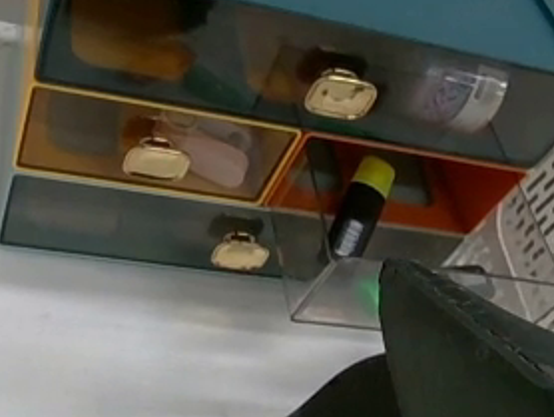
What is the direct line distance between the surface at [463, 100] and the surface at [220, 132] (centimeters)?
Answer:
14.4 centimeters
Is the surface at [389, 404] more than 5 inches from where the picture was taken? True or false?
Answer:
true
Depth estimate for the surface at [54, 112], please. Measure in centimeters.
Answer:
42.6 centimeters
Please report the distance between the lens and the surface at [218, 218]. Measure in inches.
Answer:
20.5 inches
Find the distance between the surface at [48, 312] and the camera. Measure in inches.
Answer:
19.5 inches
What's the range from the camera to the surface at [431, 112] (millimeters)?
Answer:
478 millimeters
